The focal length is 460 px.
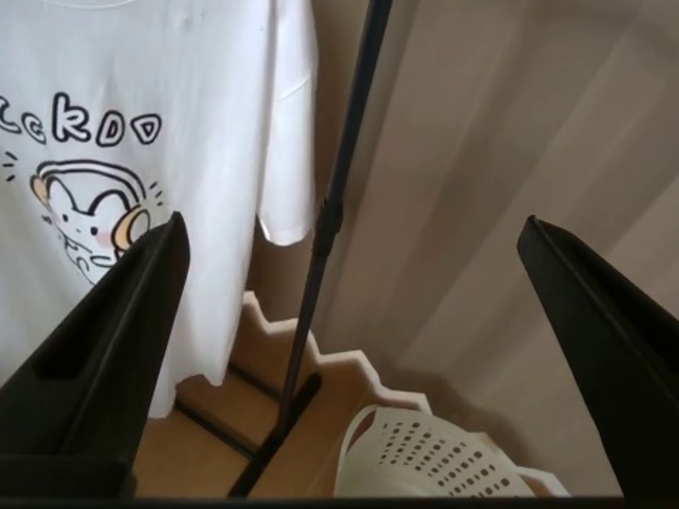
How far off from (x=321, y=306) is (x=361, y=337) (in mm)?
137

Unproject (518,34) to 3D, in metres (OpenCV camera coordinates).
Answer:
(0.218, -0.268, 0.560)

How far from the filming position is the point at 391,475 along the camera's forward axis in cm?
108.4

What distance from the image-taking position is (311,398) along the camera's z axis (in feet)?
4.035

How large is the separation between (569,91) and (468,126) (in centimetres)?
14.1

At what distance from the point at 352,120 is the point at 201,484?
96.3 cm

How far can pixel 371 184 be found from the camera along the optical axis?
819 mm

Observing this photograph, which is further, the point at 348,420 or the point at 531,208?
the point at 348,420

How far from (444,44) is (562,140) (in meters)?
0.201

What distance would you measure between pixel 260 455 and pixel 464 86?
0.928 m

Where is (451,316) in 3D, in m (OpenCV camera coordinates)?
(0.234, 0.129, 0.960)

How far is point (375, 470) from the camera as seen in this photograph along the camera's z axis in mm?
1064

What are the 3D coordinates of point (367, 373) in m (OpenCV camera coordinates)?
(0.078, 0.340, 1.299)

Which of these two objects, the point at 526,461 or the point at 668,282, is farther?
the point at 526,461

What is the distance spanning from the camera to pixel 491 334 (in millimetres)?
942

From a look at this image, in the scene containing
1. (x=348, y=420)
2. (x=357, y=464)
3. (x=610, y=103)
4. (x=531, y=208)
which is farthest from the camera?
(x=348, y=420)

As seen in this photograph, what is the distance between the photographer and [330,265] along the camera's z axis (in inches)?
40.51

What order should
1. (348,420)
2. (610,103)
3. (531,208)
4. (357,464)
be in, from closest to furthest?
(610,103)
(531,208)
(357,464)
(348,420)

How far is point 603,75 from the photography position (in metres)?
0.540

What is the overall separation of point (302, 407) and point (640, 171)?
0.930m

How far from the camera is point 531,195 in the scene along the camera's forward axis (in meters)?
0.689

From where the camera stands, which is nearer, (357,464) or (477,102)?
(477,102)

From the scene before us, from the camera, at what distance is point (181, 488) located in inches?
40.70
